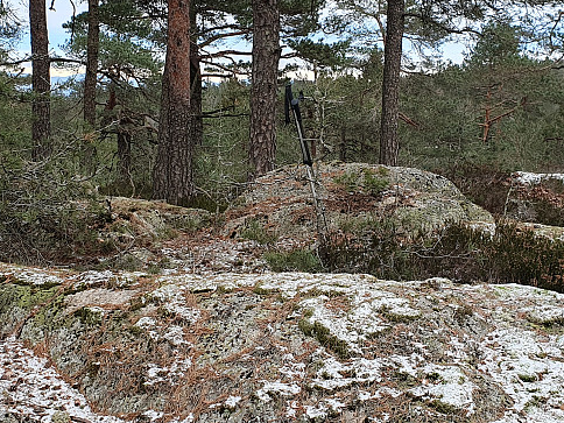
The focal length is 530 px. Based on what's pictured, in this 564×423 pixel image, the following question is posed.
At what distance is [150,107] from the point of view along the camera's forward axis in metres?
17.0

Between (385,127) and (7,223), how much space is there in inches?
328

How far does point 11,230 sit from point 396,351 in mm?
3827

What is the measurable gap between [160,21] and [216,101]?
6.93 m

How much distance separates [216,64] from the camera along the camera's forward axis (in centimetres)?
1335

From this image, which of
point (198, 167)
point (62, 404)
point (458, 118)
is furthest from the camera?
point (458, 118)

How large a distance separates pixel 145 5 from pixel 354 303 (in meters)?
11.0

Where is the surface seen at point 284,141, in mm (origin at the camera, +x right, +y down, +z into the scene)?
(80, -2216, 16593)

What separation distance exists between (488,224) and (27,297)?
14.1 feet

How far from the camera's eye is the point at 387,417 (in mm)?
2188

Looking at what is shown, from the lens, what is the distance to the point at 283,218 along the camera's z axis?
6037mm

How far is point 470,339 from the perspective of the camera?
2742 mm

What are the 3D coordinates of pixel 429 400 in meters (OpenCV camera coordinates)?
(0.61, 0.78, 2.27)

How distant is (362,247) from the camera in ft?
15.6

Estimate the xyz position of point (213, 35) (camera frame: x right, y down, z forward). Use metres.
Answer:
(-1.67, -4.31, 12.77)

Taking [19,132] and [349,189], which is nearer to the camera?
[19,132]

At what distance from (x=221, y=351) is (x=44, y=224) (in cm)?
327

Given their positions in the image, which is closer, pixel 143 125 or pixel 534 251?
pixel 534 251

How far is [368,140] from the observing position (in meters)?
17.7

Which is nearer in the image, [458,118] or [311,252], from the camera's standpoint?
[311,252]

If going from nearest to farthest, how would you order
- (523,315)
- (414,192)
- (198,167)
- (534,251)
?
1. (523,315)
2. (534,251)
3. (414,192)
4. (198,167)

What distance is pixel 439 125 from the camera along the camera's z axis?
16134mm

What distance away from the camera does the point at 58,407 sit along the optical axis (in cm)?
238
